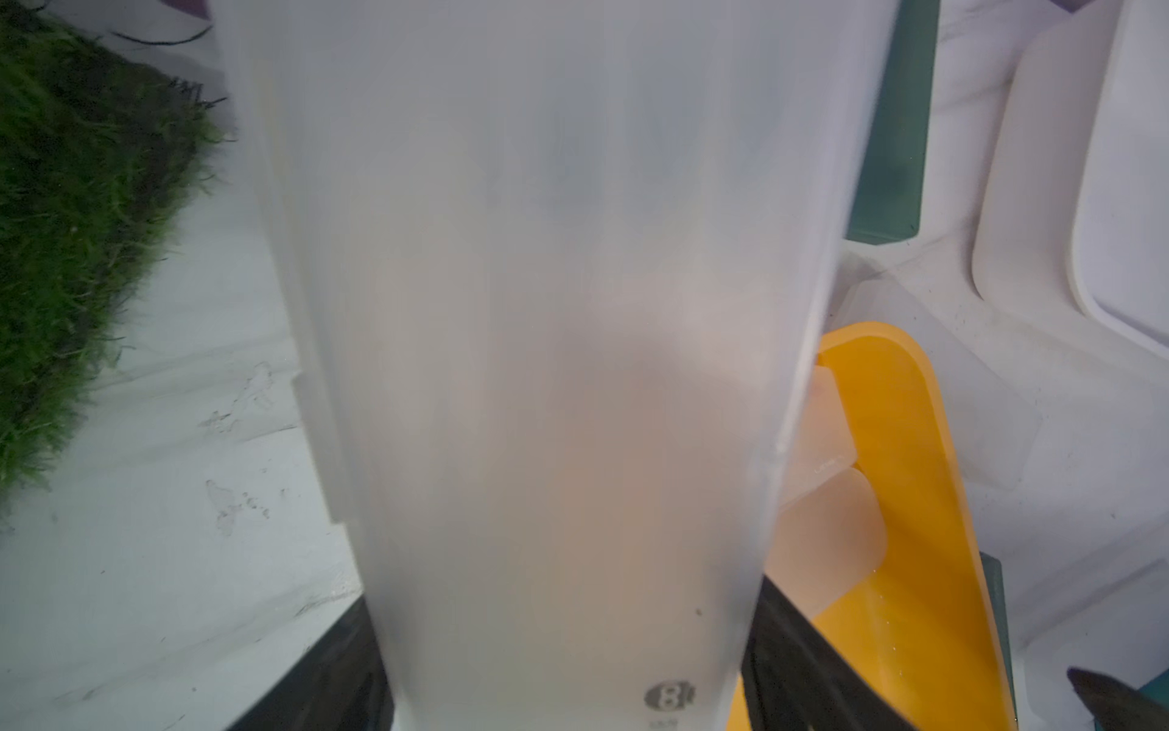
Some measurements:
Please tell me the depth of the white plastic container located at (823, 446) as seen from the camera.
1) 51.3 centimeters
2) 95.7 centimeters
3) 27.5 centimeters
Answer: 3
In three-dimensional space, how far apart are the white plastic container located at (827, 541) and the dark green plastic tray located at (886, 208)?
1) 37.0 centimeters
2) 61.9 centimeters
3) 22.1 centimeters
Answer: 3
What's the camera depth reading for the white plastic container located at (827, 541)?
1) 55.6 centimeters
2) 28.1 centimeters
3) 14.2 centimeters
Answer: 2
